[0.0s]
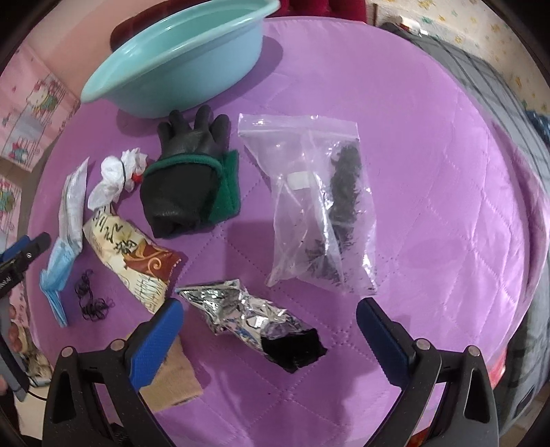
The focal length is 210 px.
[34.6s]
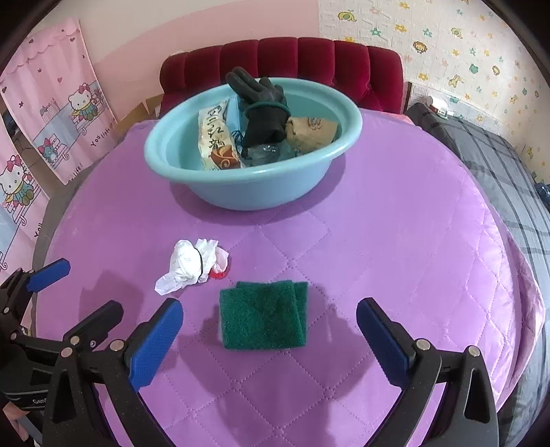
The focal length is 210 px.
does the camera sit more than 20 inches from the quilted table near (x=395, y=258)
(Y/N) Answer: N
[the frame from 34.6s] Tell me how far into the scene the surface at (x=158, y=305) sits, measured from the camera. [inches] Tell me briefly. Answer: Roughly 7.9 inches from the viewpoint.
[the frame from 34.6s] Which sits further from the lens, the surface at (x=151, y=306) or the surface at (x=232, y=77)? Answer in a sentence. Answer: It would be the surface at (x=232, y=77).
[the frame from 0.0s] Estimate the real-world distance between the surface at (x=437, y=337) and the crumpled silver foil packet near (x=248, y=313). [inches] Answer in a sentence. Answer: My estimate is 5.7 inches.
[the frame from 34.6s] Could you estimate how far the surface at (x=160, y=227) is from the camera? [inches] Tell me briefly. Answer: Roughly 10.0 inches from the viewpoint.
